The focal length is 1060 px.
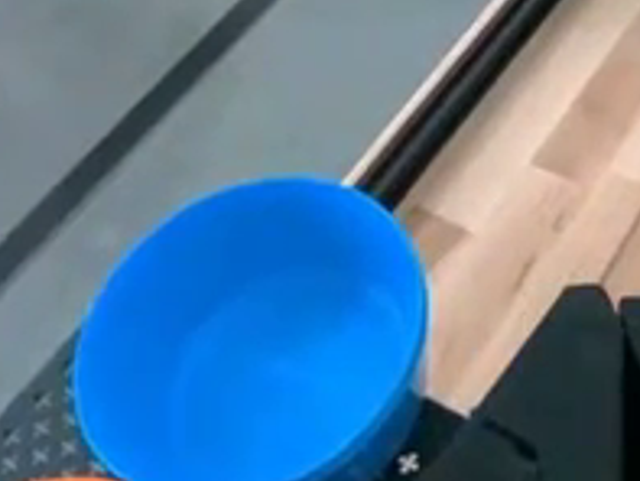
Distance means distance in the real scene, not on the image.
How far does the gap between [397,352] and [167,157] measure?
1.611m

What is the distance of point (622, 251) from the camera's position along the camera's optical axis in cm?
54.2

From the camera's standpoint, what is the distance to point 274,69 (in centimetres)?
198.3

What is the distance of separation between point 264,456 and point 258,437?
10mm

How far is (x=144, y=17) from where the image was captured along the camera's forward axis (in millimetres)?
2198

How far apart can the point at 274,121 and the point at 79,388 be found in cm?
156.5

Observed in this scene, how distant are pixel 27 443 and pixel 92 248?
1467 mm

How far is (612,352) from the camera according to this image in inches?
3.45

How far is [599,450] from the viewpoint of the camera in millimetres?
71

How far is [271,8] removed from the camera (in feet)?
6.879

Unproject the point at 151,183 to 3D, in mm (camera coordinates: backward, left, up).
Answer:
(-1915, 281, 102)

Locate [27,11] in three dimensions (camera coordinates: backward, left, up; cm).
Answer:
(-233.7, 59.9, 48.6)

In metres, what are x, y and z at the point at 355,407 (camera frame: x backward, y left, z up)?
(-0.366, -0.014, -0.056)

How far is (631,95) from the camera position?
597mm

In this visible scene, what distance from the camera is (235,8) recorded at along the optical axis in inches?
83.88

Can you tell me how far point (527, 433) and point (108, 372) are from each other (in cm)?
31.5

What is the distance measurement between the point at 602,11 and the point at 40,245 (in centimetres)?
143.2

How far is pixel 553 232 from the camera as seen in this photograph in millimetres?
563
